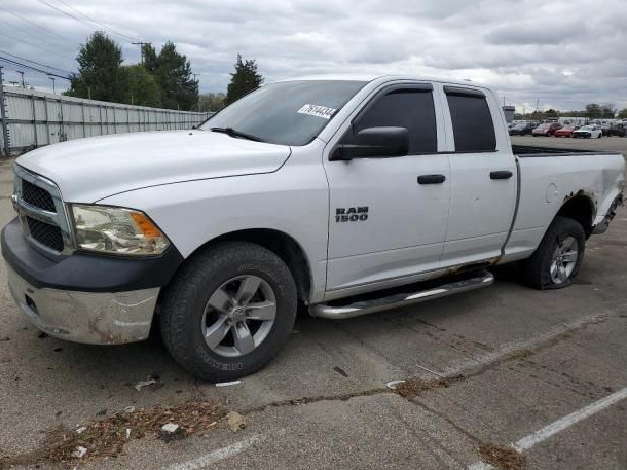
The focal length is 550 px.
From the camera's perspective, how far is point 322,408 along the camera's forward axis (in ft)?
10.3

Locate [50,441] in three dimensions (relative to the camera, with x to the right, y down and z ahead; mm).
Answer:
(-1282, 1008, 2673)

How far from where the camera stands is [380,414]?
10.1ft

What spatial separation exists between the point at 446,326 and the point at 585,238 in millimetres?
2330

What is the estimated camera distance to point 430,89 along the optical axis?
4.21 metres

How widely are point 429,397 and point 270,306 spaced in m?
1.10

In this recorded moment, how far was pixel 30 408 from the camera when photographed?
2.94m

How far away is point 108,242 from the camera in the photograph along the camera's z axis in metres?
2.79

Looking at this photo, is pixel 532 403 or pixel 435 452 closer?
pixel 435 452

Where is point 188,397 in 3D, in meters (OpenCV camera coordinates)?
(-0.71, 0.93, 3.14)

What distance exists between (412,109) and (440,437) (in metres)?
2.32

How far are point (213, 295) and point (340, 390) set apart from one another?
0.98m

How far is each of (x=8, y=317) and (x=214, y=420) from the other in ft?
6.96

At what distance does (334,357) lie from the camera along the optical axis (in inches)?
149

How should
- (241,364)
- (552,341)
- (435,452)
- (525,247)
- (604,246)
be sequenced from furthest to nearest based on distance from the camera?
(604,246), (525,247), (552,341), (241,364), (435,452)

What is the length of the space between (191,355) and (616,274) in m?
5.43

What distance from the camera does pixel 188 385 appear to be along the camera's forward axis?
327cm

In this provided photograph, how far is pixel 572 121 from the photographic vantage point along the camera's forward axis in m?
72.5

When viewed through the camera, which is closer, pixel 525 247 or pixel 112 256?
pixel 112 256

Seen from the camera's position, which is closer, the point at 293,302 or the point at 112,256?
the point at 112,256

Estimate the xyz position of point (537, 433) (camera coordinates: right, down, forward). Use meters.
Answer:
(1.22, 1.08, 3.01)

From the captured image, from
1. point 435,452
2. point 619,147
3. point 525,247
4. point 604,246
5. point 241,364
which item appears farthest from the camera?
point 619,147

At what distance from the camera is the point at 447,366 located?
377cm
